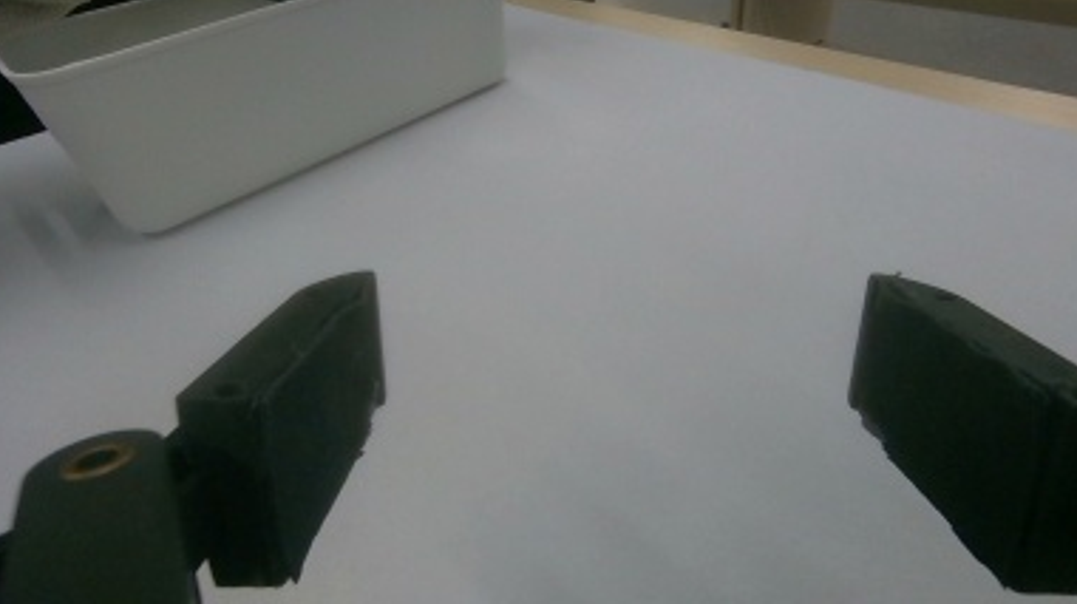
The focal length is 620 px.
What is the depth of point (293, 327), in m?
0.08
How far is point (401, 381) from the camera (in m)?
0.24
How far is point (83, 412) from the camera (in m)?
0.24
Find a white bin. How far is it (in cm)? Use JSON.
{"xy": [205, 86], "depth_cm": 31.0}
